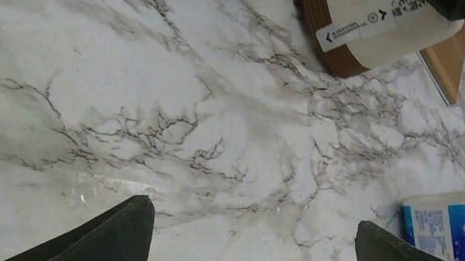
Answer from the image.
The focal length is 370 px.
find the forward offset of the blue pack seen at (459,228) from the fingertips along the tool axis Answer: 127 millimetres
Need the left-right offset of the blue pack seen at (459,228) wrt the fingertips. Answer: 207 millimetres right
